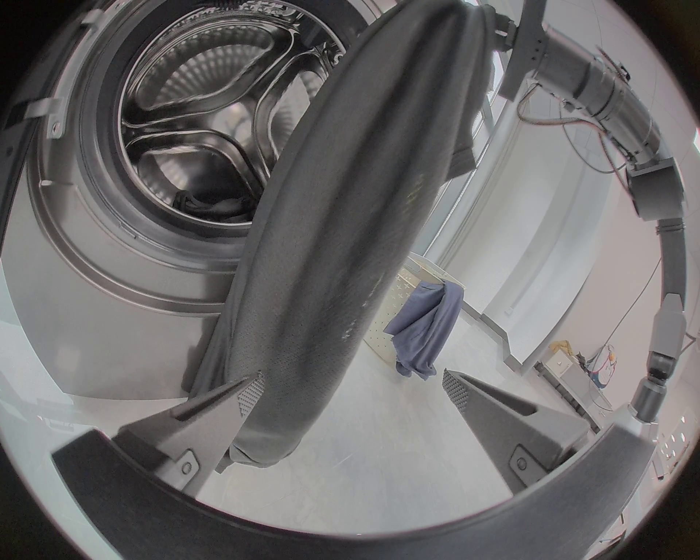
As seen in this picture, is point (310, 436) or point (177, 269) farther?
point (310, 436)

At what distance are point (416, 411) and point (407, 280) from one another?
41.2 centimetres

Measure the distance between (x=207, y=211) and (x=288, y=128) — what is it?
0.28 metres

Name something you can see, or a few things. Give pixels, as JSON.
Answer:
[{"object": "drum", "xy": [198, 110]}]

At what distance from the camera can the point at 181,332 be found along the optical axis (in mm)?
185

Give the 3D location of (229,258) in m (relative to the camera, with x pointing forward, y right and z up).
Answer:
(0.183, -0.129, 0.023)

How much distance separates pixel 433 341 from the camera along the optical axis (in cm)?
51.4

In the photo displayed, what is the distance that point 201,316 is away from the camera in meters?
0.19

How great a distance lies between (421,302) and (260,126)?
1.926ft

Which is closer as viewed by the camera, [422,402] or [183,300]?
[183,300]

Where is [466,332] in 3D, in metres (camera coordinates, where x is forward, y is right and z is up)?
(1.412, 0.989, -0.446)

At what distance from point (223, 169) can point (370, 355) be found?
69.0cm

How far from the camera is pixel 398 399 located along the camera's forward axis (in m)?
0.50

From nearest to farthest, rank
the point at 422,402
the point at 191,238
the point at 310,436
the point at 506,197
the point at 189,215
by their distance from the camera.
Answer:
the point at 191,238, the point at 189,215, the point at 310,436, the point at 422,402, the point at 506,197

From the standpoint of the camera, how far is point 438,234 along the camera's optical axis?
1862mm

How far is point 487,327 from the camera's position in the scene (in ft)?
6.44

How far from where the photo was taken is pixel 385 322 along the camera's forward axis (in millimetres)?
636

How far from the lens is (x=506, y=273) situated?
173.7 cm
